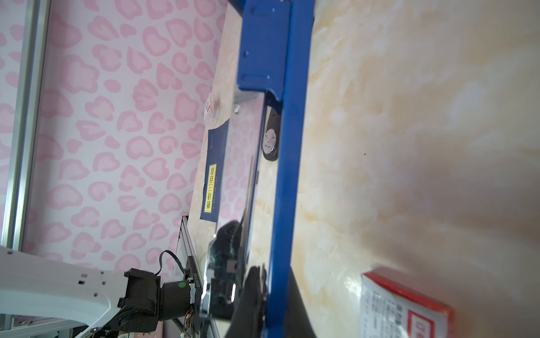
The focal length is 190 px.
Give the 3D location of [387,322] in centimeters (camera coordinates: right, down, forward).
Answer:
(6.1, 7.4, 9.7)

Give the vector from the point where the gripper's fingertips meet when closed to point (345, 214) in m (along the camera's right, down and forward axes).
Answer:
(0.058, -0.019, 0.046)

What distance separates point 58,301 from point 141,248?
0.419 meters

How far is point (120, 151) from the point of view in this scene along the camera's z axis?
568mm

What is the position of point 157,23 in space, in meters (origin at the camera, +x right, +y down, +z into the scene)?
(-0.328, -0.402, 0.555)

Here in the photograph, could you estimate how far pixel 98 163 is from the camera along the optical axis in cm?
54.7

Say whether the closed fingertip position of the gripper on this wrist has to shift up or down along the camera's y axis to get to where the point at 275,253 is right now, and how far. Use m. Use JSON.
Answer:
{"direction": "up", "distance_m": 0.023}

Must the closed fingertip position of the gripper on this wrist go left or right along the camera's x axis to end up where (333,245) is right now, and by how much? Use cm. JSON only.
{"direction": "right", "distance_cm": 5.1}

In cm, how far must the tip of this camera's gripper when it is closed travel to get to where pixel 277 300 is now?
3.1

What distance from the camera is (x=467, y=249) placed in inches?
3.37

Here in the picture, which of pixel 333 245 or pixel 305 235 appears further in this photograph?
pixel 305 235

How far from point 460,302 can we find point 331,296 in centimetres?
7.5

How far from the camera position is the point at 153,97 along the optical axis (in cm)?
58.5

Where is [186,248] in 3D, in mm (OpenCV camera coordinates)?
(-244, 219, 560)

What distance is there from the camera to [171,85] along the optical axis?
0.602 m

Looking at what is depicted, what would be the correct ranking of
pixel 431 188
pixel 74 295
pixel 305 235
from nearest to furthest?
pixel 431 188
pixel 305 235
pixel 74 295

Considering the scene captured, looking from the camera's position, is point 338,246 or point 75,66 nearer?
point 338,246

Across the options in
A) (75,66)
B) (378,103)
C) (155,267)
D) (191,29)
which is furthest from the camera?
(155,267)

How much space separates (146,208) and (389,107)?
0.719 meters

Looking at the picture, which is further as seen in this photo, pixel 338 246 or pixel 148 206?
pixel 148 206

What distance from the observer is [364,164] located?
0.435 feet

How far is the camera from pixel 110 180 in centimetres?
56.8

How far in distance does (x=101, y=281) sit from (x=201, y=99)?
52.8 centimetres

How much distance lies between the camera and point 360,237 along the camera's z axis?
0.127m

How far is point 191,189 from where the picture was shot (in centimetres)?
68.9

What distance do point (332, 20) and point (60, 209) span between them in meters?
0.765

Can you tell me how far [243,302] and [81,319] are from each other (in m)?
0.376
